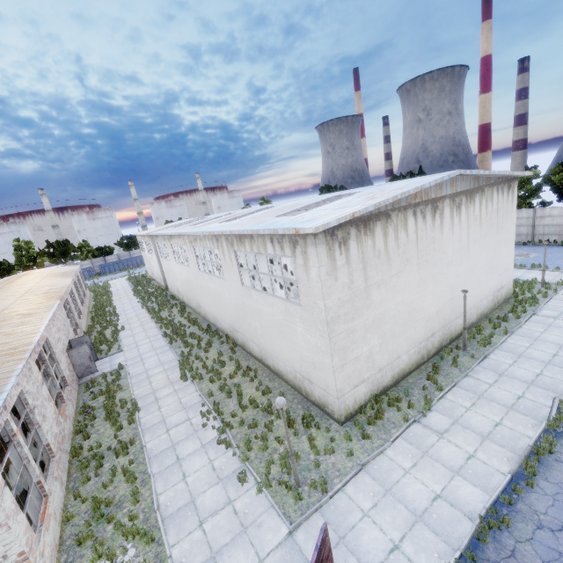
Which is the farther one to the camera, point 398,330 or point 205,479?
point 398,330

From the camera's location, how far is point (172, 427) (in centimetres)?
1299

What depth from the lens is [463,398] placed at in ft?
38.4

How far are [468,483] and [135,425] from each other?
542 inches

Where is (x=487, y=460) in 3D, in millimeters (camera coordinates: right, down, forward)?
(6635, 5758, 9055)

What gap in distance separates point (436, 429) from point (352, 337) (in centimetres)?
448

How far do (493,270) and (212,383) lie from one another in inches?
712

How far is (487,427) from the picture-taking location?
402 inches

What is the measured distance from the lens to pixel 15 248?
209 feet

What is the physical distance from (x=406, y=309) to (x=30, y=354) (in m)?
16.5

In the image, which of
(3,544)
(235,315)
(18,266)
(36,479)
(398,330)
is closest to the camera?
(3,544)

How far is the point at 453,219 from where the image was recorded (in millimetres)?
13898

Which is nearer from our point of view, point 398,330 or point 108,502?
point 108,502

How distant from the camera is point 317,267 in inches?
380

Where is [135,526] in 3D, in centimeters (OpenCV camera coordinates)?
(-452, 761, 874)

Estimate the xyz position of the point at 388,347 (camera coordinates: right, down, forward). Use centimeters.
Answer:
(471, 293, 1240)

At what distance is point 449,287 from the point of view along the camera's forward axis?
14.6 m

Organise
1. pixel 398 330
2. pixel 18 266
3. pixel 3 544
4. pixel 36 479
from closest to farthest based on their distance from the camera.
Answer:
pixel 3 544 < pixel 36 479 < pixel 398 330 < pixel 18 266

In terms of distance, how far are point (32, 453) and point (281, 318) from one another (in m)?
10.8

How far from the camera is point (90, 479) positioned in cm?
1097

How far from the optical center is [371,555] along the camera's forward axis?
7250 millimetres

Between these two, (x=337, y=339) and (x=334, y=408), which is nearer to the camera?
(x=337, y=339)

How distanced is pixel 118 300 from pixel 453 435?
41.0m
